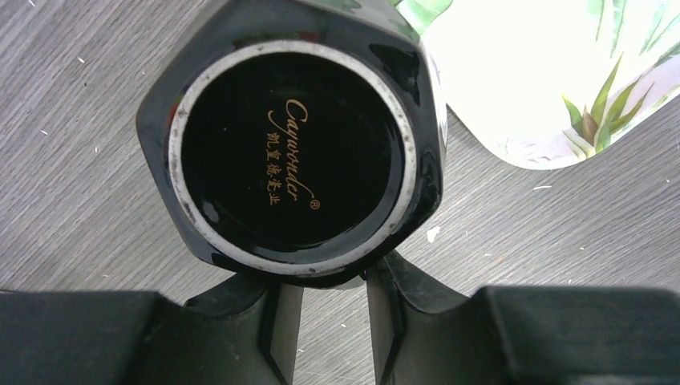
> From the middle of the image, which direction, left or right, should a sideways sweep go so that it meets the leaf-print tray at 560,67 on its way to the border?
right
> Suppose the image is mirrored so that its left and right trade places. Is the leaf-print tray at 560,67 then on the left or right side?
left
